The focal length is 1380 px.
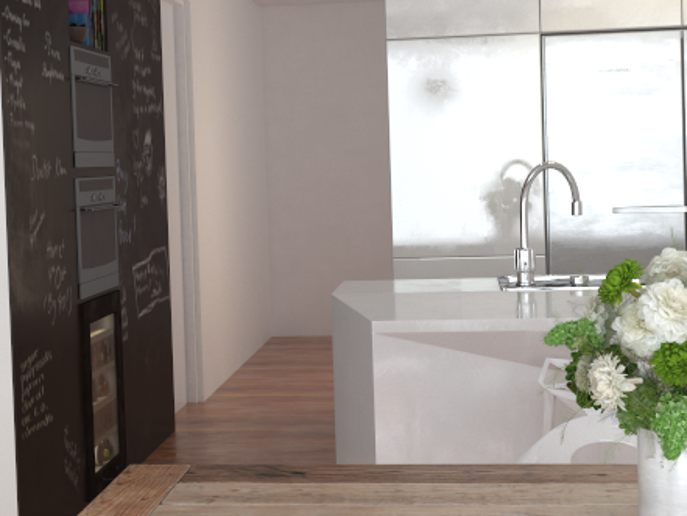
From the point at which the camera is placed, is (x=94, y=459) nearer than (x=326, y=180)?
Yes

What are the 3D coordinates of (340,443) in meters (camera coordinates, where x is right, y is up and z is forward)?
(-0.01, -0.58, 4.40)

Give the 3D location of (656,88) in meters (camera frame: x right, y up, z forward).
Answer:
(1.27, 0.69, 5.71)

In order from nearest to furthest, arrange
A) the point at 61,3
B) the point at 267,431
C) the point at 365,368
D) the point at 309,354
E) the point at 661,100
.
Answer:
the point at 365,368, the point at 61,3, the point at 661,100, the point at 267,431, the point at 309,354

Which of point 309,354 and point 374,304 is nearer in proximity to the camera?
point 374,304

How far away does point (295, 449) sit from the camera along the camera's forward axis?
6415mm

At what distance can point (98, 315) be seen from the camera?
17.9ft

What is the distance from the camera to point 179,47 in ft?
24.9

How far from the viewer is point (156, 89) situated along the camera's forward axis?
6.66 m

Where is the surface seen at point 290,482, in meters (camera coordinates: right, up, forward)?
(-0.10, -0.42, 2.58)

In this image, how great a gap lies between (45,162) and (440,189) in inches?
68.7

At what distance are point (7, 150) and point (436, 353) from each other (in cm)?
156

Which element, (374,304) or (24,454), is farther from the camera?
(24,454)

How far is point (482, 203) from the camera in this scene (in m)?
5.79

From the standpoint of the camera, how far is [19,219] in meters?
4.52

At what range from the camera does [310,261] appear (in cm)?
1050

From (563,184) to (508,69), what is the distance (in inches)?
20.7

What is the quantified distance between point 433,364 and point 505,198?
195cm

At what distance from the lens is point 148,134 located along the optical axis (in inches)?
255

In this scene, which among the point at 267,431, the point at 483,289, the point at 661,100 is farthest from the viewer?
the point at 267,431

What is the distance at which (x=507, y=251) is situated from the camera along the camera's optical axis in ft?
19.0

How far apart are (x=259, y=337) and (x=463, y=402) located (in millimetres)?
6034

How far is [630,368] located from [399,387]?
1.82 meters
